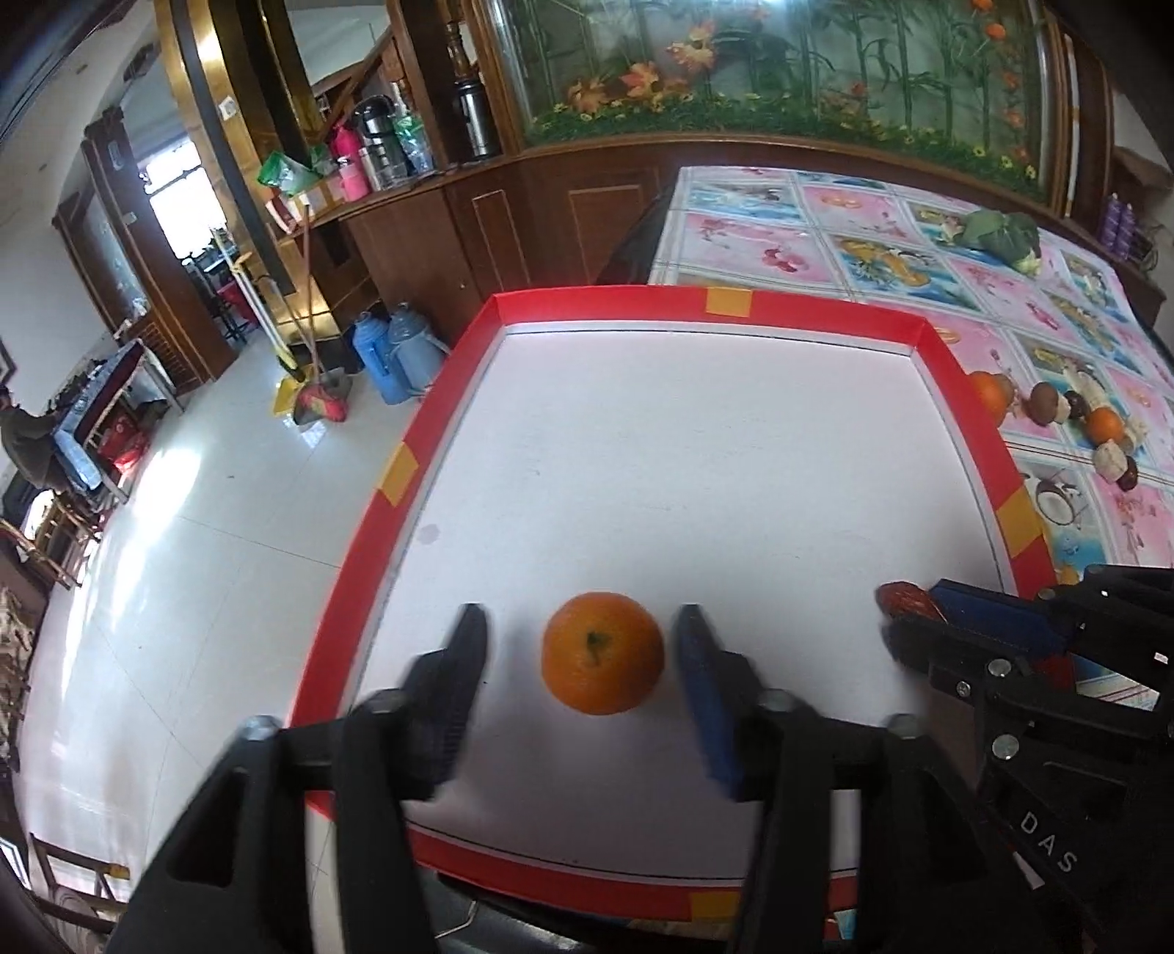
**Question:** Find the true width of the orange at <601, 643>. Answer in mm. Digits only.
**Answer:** 32

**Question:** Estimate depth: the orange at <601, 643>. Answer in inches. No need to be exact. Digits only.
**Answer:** 4

